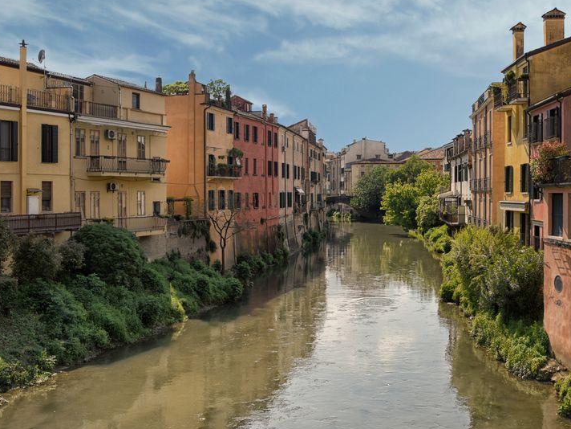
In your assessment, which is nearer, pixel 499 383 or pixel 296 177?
pixel 499 383

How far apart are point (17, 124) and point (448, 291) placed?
23273mm

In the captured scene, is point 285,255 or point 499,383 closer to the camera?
point 499,383

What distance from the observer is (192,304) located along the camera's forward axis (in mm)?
34492

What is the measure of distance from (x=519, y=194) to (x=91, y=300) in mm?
21036

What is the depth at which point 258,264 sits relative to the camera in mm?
49733

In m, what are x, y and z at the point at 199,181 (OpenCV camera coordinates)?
(-5.77, -2.22, 45.36)

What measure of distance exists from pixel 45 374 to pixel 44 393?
5.30 feet

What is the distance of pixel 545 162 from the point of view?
74.3 feet

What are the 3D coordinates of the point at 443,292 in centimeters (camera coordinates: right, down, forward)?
(884, 432, 3693)

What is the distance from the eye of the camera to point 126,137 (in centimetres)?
3716

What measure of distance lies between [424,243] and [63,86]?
45.0m

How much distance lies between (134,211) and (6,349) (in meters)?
16.0

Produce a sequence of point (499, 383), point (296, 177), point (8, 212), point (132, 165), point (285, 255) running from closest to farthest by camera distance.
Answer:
1. point (499, 383)
2. point (8, 212)
3. point (132, 165)
4. point (285, 255)
5. point (296, 177)

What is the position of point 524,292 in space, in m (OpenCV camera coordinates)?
(9.01, 2.94, 24.79)

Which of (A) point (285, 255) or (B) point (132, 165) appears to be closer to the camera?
(B) point (132, 165)

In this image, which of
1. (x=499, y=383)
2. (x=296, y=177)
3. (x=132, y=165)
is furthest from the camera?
(x=296, y=177)

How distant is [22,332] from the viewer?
941 inches

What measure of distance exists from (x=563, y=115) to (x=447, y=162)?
160ft

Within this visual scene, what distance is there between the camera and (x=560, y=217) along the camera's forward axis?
22.0 meters

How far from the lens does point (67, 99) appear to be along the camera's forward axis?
33.2m

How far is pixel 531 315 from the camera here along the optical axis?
24819 mm

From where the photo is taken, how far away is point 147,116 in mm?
38923
